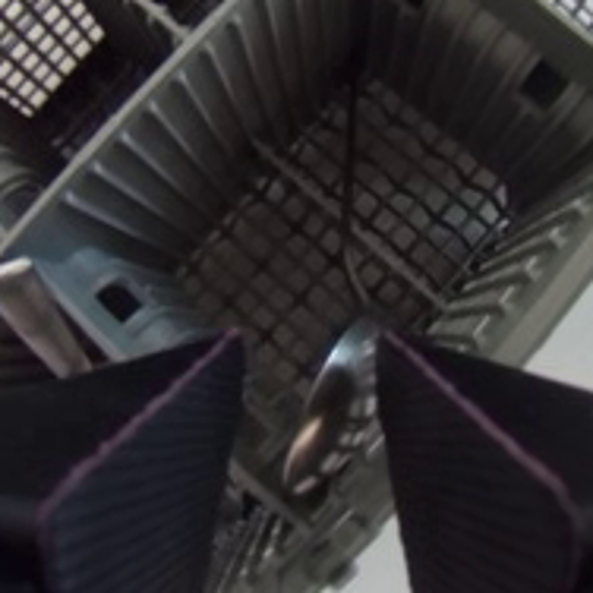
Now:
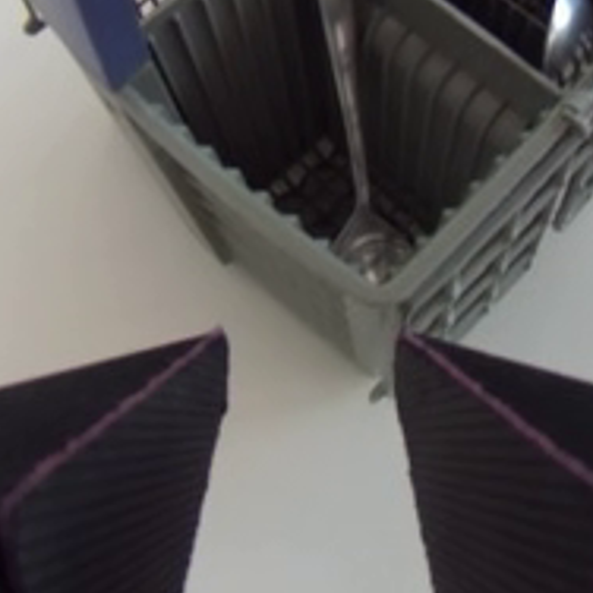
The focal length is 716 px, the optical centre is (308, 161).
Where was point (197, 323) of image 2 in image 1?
hidden
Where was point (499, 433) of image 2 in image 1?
on the gripper
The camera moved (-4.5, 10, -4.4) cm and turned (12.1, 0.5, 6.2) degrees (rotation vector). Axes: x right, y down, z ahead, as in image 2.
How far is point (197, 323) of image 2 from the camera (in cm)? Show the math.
Match in image 1: hidden, so can't triangulate
Depth by eye ≈ 23.3 cm
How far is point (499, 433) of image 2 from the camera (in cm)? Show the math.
Match in image 1: it moves with the camera, so can't triangulate
Depth by eye ≈ 6.8 cm
